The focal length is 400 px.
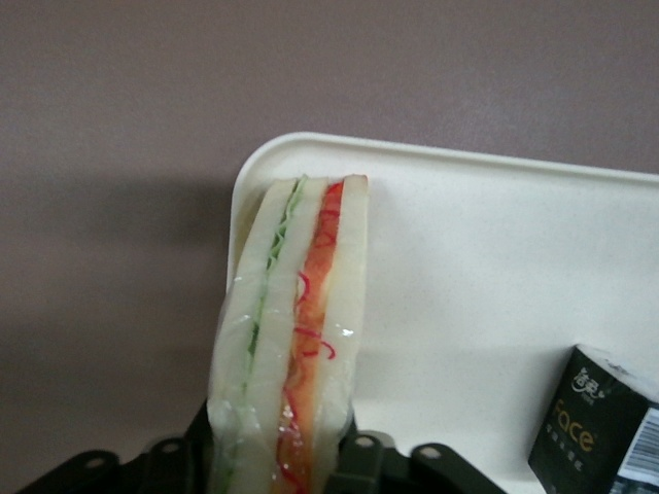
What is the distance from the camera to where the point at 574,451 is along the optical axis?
190mm

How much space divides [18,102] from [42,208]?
0.052 metres

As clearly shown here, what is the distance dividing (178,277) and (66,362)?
0.270 feet

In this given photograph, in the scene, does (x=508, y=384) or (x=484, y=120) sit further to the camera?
(x=508, y=384)

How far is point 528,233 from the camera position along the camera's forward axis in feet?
0.663

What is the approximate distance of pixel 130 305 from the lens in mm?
213

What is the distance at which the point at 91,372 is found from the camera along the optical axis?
22.0cm

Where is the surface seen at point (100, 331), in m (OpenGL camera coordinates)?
(-0.126, -0.043, -0.216)

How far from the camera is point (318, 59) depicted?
0.189 metres

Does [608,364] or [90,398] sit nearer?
[608,364]

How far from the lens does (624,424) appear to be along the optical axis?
0.168 metres

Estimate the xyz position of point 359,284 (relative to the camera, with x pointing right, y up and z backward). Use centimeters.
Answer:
(0.9, -1.1, -13.7)

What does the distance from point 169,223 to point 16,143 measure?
0.275ft

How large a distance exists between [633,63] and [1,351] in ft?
1.166

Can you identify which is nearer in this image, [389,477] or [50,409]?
[389,477]

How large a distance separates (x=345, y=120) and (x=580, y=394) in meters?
0.177

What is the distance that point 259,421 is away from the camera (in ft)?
0.368

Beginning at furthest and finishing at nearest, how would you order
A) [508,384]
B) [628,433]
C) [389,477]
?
[508,384]
[628,433]
[389,477]

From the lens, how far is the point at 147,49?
0.189 m

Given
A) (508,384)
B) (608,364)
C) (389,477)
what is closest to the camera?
(389,477)

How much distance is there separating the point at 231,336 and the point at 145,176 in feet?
0.381

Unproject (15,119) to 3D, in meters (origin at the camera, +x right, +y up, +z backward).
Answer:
(-0.156, 0.065, -0.196)

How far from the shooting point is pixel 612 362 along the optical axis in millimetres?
196
